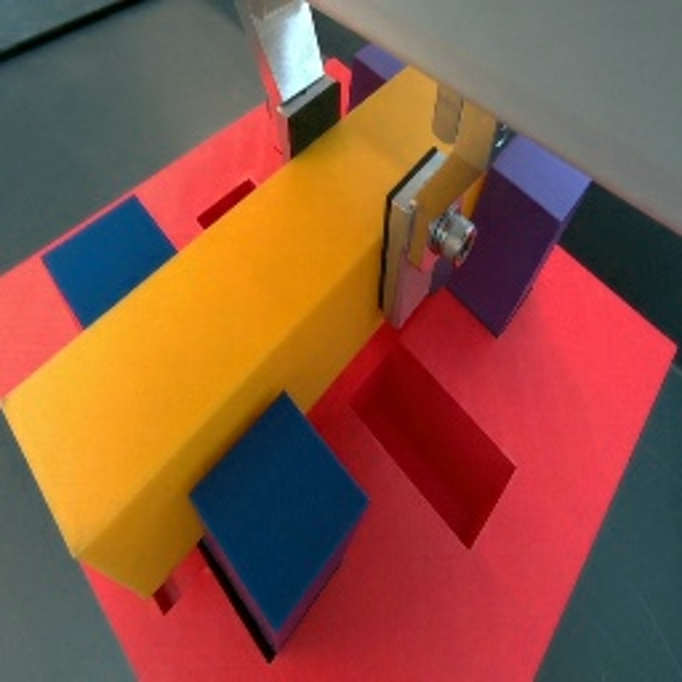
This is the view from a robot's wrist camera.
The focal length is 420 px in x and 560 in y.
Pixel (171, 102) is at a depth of 0.32 m.
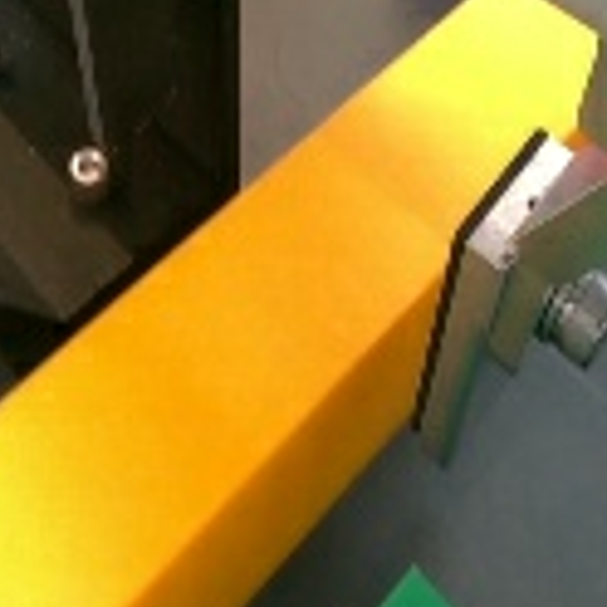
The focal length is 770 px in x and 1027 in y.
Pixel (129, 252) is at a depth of 0.19 m.
